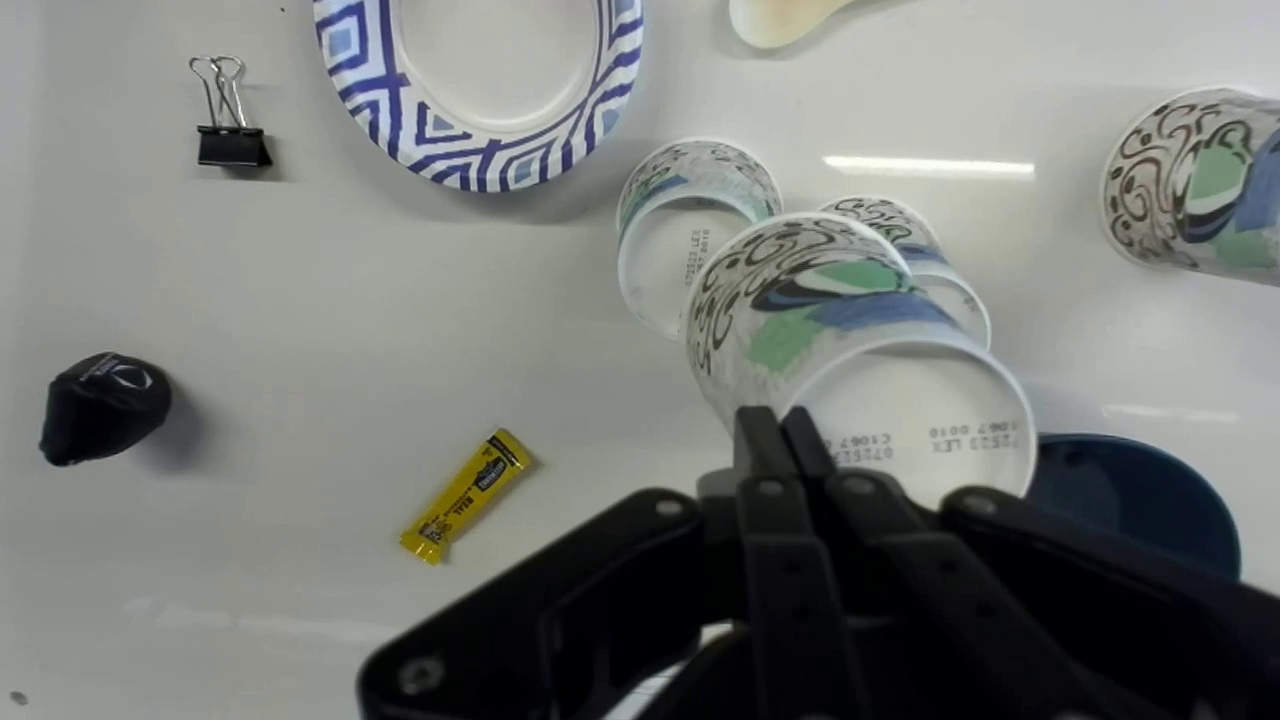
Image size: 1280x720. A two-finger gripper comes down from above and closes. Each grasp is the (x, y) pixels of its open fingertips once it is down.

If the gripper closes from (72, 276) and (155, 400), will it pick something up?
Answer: No

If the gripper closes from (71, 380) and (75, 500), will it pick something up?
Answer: No

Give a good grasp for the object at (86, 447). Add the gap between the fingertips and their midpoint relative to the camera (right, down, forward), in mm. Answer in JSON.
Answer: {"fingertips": [[67, 345], [153, 454]], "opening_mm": 77, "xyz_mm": [-313, 21, 430]}

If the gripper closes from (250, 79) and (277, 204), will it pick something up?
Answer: Yes

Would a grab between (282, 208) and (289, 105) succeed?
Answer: No

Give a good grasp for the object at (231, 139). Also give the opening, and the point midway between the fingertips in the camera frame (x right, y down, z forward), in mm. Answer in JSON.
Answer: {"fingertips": [[233, 103], [246, 183]], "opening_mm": 41, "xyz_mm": [-217, -119, 392]}

